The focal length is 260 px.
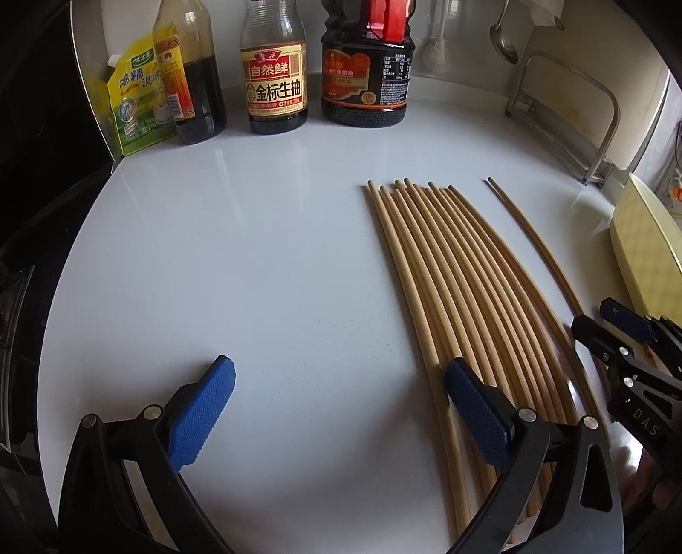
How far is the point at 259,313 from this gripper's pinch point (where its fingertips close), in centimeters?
4.7

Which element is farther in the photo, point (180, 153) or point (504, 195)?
point (180, 153)

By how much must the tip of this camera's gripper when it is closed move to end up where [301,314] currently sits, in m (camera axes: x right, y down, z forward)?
(-0.020, -0.019, 0.001)

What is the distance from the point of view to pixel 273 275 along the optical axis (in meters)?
0.144

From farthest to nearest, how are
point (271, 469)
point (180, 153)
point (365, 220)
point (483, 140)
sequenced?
point (483, 140) > point (180, 153) > point (365, 220) > point (271, 469)

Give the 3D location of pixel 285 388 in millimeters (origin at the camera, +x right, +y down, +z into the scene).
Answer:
(-26, 48, 112)

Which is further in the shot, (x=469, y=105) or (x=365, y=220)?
(x=469, y=105)

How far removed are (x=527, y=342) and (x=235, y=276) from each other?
0.172 m

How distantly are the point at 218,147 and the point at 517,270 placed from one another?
0.296 metres

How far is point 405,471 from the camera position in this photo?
0.091 metres

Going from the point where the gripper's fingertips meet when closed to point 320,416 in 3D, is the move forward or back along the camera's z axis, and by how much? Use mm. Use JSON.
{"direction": "back", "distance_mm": 25}

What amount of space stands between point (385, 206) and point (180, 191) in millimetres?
177

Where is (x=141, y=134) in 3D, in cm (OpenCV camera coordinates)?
(-27.5, -20.8, 23.5)

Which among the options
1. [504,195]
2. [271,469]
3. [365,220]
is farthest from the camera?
[504,195]

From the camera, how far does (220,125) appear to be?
243 mm

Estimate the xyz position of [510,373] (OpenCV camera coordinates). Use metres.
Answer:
(0.090, 0.047, 0.112)

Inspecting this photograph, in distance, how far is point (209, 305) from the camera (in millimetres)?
133

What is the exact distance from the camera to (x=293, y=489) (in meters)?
0.087

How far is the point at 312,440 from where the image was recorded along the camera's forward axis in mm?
99

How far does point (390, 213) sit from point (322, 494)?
0.553ft

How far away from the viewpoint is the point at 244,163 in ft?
0.680

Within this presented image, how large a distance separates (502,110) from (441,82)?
0.511ft

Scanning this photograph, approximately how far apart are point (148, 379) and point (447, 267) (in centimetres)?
18.2

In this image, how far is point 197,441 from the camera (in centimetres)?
6.9

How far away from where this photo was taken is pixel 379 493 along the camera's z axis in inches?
3.40

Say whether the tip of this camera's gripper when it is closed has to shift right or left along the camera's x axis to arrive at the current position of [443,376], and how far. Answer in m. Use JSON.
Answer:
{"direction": "right", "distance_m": 0.049}

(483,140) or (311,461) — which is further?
(483,140)
